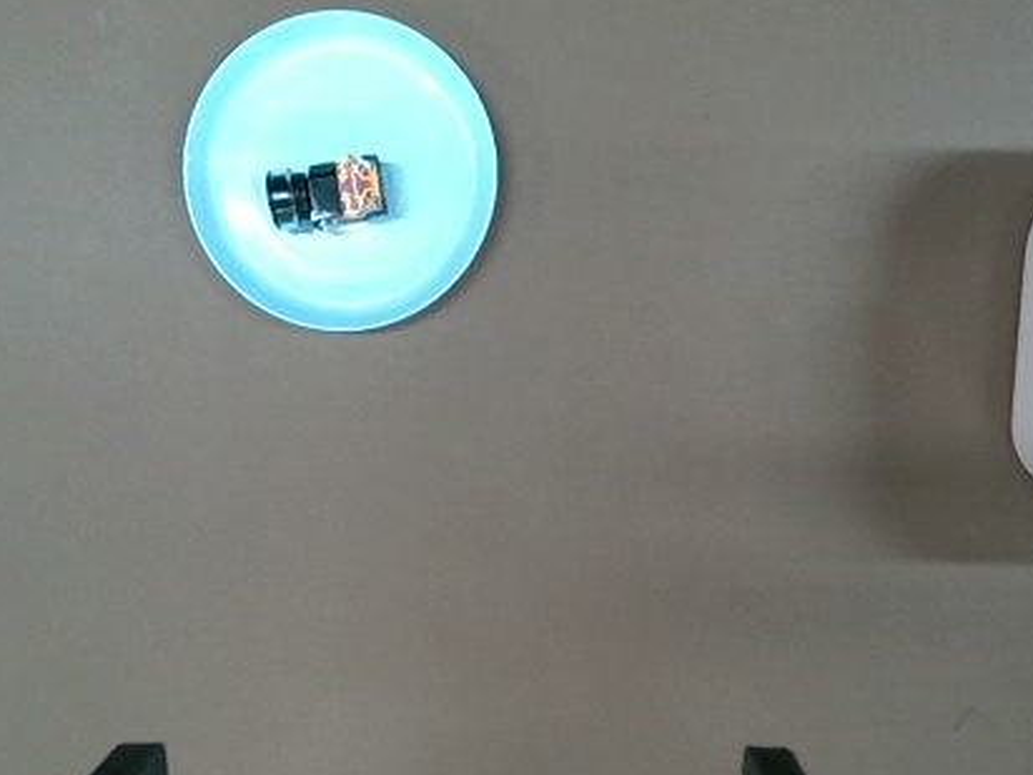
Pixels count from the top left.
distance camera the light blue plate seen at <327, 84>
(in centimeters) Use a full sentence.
The light blue plate seen at <327, 84> lies at roughly 57.6 centimeters from the camera.
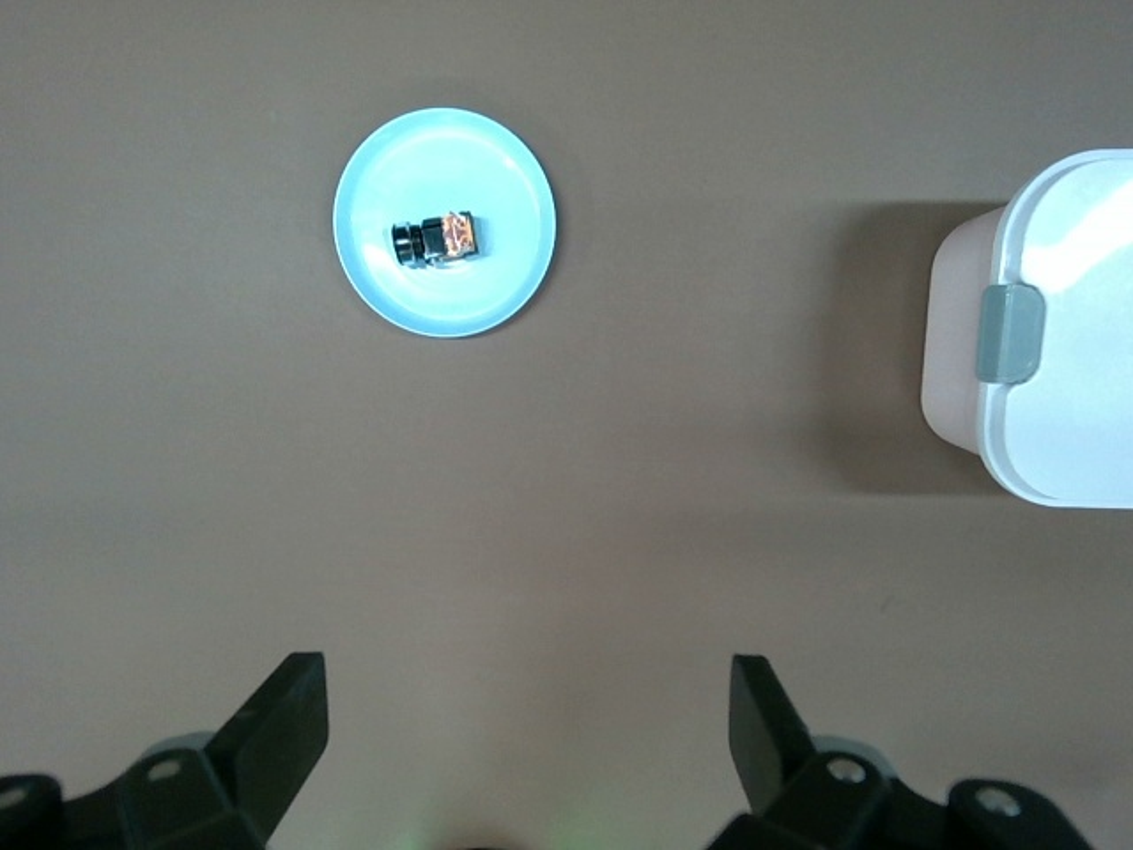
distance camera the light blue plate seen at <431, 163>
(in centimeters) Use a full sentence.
The light blue plate seen at <431, 163> lies at roughly 57.3 centimeters from the camera.
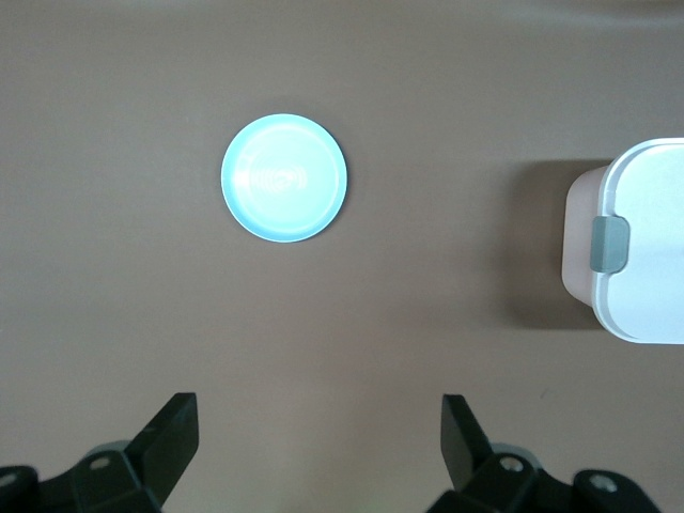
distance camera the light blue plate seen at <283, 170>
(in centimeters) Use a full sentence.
The light blue plate seen at <283, 170> lies at roughly 61.6 centimeters from the camera.
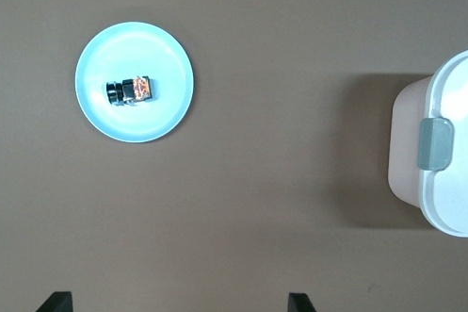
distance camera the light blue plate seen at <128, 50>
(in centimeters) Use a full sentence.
The light blue plate seen at <128, 50> lies at roughly 57.6 centimeters from the camera.
